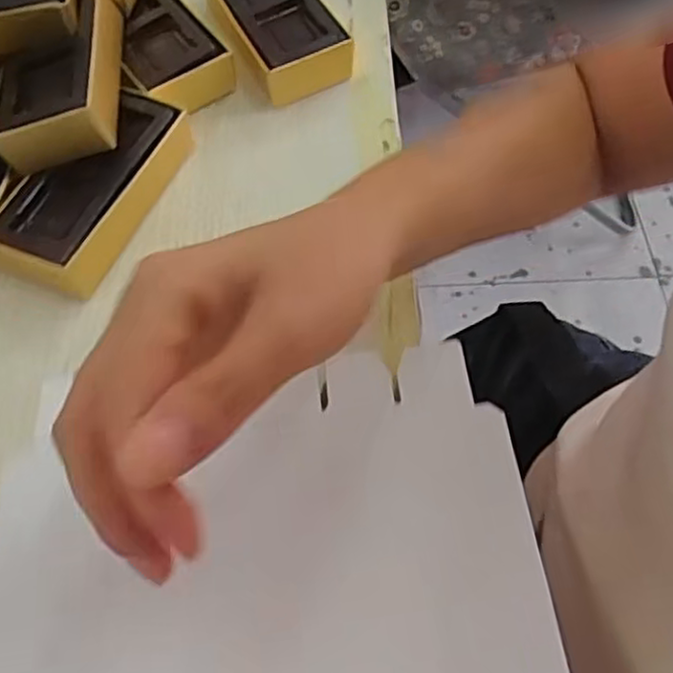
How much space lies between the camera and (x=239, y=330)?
0.182m

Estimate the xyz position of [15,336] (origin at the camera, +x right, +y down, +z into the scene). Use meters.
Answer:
(-0.164, -0.002, 0.358)

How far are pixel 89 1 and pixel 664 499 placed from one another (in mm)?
381

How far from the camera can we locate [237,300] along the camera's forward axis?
0.600 feet

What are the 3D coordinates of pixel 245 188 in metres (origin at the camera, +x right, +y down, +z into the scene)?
(-0.052, -0.085, 0.388)

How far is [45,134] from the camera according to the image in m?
0.331

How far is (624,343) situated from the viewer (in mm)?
1130

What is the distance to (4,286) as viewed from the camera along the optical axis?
362 mm

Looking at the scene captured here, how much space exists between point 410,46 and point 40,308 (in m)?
0.548

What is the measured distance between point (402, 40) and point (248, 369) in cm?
66.2

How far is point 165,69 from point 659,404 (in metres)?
0.307

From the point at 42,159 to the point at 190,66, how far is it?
0.328 feet

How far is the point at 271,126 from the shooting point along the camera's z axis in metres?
0.408

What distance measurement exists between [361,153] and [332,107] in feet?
0.135

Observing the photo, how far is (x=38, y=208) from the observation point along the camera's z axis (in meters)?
0.349

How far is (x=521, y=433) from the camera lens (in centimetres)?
47.0

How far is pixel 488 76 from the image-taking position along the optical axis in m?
0.761

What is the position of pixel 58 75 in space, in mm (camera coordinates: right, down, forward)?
(-156, -146, 367)
